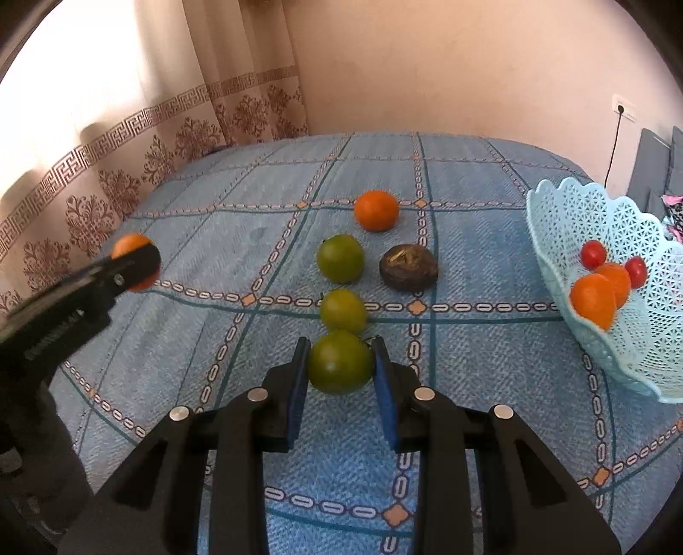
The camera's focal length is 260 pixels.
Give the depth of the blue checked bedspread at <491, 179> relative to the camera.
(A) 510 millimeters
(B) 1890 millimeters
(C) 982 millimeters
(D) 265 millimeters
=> (D) 265 millimeters
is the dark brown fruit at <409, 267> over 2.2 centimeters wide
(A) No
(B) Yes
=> (B) Yes
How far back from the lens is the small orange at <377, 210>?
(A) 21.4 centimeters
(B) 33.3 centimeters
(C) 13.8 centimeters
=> (A) 21.4 centimeters
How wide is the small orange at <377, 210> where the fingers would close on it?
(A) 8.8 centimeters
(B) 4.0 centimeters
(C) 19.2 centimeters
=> (B) 4.0 centimeters
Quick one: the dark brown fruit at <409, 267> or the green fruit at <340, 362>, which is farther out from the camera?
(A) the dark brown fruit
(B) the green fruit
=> (A) the dark brown fruit
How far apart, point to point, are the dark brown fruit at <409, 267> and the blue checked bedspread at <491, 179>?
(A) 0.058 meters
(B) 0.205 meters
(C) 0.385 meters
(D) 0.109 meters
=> (B) 0.205 meters
